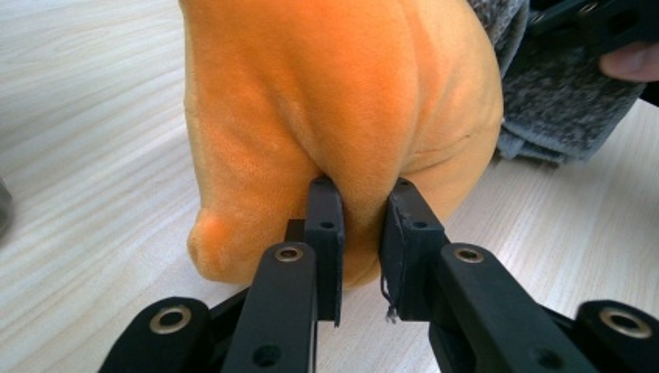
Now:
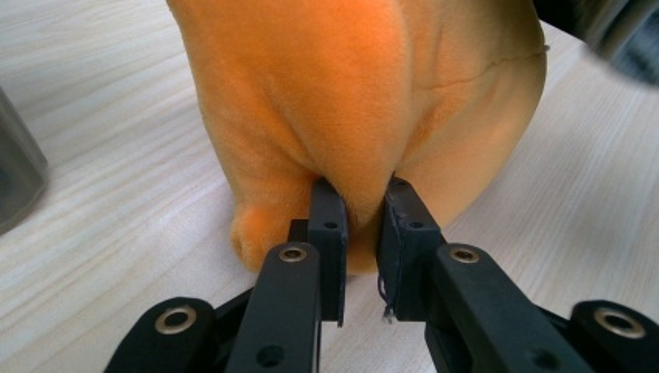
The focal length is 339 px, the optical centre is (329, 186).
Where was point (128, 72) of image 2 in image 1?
[96, 101]
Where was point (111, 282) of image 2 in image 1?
[76, 314]
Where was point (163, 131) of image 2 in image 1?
[131, 159]
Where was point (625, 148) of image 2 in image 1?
hidden
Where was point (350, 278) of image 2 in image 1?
hidden
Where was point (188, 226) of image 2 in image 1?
[155, 253]
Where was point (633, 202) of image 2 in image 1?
[587, 209]
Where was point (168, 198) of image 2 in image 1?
[135, 226]
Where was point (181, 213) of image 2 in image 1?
[147, 241]
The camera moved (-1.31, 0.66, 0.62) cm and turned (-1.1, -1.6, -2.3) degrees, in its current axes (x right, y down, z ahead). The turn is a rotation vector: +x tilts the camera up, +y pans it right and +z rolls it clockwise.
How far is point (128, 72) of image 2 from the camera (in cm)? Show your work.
In image 1: (96, 101)
Lens distortion: small
With the camera's turn undone = (96, 101) rotated by (1.1, 1.6, 2.3) degrees = (112, 87)
Shift in x = 112 − 128 = -16 px
Pixels from centre = 112 − 329 = -217 px
Depth = (focal length × move right − pixels from centre × move ahead) ÷ shift = (339 × (-1.31) − (-217) × 0.62) ÷ (-16) = (-444.09 − (-134.54)) ÷ (-16) = -309.55 ÷ (-16) = 19.3 cm
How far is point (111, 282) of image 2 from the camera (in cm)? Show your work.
In image 1: (76, 314)
Lens distortion: small
With the camera's turn undone = (76, 314) rotated by (1.1, 1.6, 2.3) degrees = (87, 294)
Shift in x = 87 − 111 = -24 px
Pixels from centre = 87 − 329 = -242 px
Depth = (focal length × move right − pixels from centre × move ahead) ÷ shift = (339 × (-1.31) − (-242) × 0.62) ÷ (-24) = (-444.09 − (-150.04)) ÷ (-24) = -294.05 ÷ (-24) = 12.3 cm
